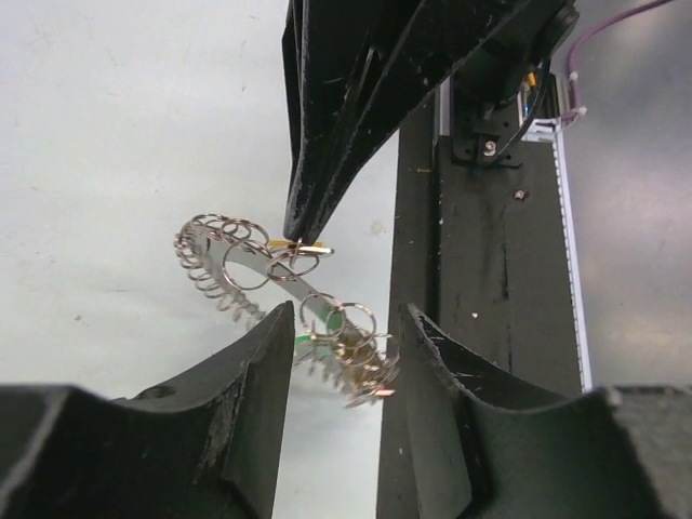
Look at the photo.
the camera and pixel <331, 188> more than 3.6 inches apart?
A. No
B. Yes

B

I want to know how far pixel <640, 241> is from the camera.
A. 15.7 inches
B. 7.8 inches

A

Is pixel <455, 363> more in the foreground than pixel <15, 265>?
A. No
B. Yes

B

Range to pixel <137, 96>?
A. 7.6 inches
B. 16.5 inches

B

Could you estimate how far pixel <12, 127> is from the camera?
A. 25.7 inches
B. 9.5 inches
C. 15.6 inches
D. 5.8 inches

C

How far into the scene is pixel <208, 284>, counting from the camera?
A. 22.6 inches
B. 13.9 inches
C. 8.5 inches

B

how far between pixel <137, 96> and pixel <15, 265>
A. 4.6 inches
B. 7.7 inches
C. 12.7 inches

B

